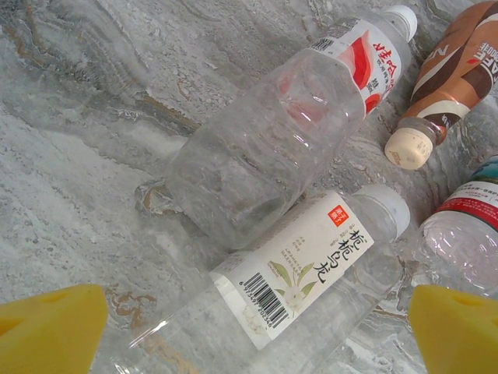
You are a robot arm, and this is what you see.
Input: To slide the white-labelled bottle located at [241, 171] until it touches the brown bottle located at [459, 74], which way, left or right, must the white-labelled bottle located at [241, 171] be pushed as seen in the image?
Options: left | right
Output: right
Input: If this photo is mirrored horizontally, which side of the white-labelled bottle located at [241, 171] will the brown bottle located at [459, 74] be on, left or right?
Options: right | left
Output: left
